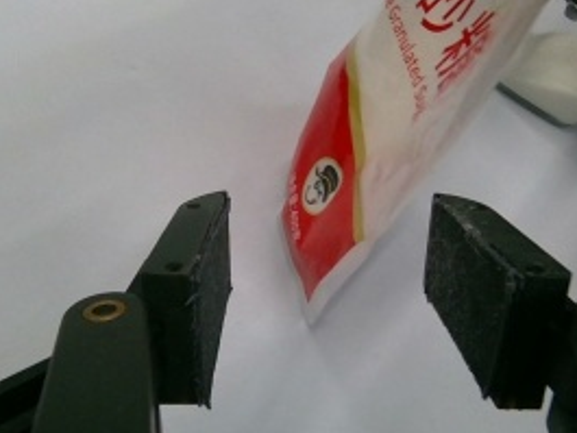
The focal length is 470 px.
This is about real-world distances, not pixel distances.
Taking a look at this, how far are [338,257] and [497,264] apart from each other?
0.255 ft

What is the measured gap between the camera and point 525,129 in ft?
0.993

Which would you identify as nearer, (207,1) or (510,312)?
(510,312)

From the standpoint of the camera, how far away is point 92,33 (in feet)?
0.783

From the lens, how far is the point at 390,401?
7.41 inches

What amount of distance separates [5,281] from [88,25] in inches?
5.56

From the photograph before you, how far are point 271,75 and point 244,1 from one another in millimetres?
61

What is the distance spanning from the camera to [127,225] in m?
0.192

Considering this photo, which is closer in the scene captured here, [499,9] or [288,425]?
[499,9]

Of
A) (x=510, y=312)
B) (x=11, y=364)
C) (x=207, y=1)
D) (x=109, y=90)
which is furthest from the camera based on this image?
(x=207, y=1)

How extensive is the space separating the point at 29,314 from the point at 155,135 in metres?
0.094

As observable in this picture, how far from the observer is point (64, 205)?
0.620ft

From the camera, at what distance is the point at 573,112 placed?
0.974 ft

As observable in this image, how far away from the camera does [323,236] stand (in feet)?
0.533

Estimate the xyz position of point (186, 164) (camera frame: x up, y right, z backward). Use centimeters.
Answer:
(2.4, -4.7, -21.5)

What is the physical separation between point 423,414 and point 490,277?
5.17 inches

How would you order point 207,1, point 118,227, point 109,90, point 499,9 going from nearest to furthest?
point 499,9
point 118,227
point 109,90
point 207,1

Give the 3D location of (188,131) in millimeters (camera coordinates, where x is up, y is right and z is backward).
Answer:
(40, -48, -225)

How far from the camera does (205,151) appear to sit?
22.2 cm

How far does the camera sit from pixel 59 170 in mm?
196

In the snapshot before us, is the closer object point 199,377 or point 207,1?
point 199,377

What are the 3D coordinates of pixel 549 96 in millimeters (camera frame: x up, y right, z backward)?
(75, 164, -298)

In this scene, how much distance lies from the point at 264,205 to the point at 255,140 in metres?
0.037
